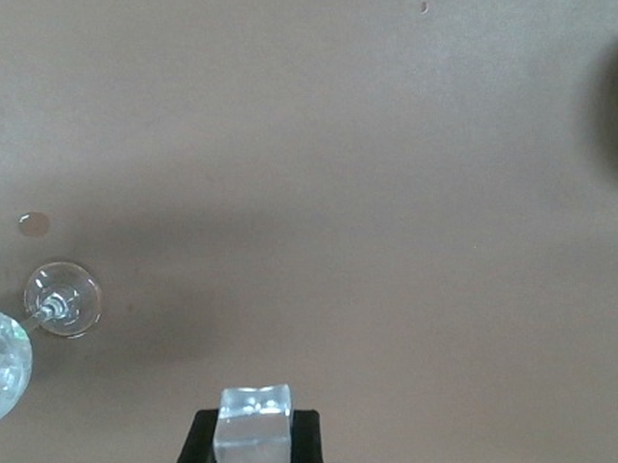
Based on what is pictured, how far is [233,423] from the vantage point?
14.4cm

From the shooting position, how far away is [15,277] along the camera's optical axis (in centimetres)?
46.9

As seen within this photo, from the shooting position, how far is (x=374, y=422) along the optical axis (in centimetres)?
48.2

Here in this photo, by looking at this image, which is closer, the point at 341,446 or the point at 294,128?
the point at 294,128

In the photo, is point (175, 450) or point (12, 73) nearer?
point (12, 73)

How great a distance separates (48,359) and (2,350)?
158 mm

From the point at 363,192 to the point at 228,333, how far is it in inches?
6.47

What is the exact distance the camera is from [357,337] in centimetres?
46.8

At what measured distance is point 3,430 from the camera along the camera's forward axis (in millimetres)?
499

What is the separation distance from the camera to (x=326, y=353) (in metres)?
0.471

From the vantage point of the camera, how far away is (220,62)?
1.407 feet

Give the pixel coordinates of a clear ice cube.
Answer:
(254, 446)

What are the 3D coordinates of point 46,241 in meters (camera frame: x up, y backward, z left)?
(-0.009, -0.462, 0.222)

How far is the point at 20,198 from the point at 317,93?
0.856 ft

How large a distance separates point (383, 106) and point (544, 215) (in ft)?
0.504

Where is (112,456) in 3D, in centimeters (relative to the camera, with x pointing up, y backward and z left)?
(-20.7, -49.9, 18.0)

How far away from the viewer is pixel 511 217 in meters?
0.444
